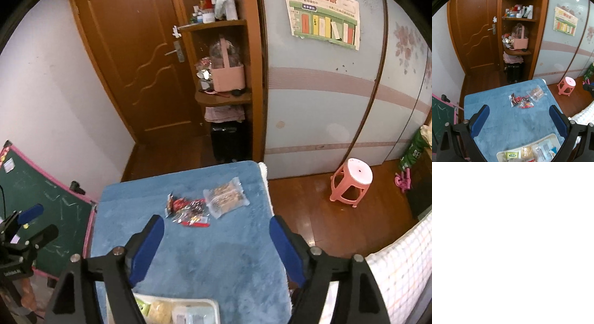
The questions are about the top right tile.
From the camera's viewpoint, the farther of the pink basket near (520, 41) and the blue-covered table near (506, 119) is the pink basket.
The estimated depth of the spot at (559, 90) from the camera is fifty-three inches.
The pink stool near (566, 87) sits forty-four inches from the camera.
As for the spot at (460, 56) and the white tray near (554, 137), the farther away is the spot at (460, 56).
